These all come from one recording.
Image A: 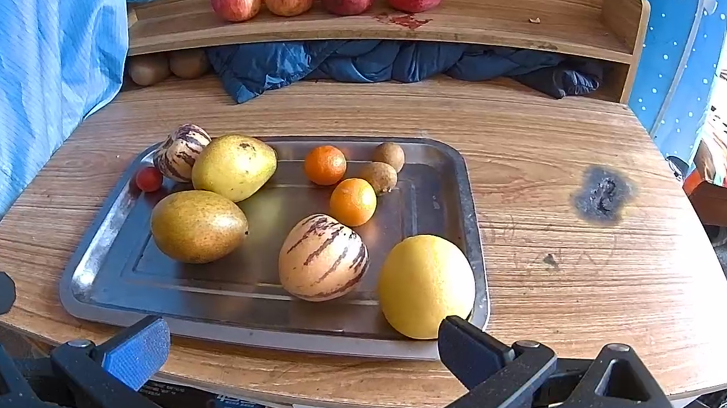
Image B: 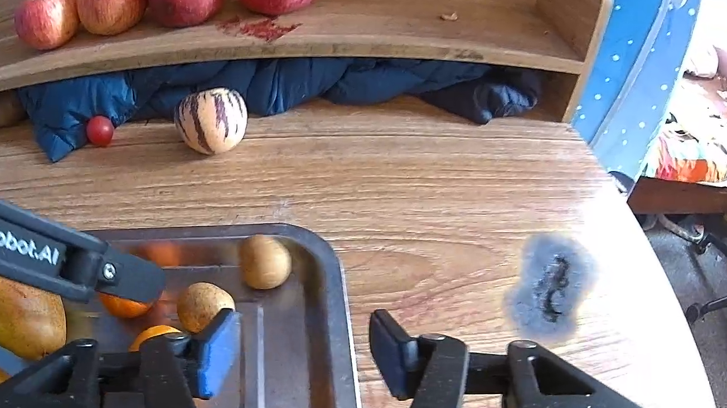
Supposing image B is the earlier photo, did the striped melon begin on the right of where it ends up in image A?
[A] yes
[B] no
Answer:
[B]
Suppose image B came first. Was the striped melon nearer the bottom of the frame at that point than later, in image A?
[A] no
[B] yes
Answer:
[A]
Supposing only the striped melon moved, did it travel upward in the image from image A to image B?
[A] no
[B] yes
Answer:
[B]
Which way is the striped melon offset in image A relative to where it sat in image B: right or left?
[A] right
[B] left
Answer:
[A]
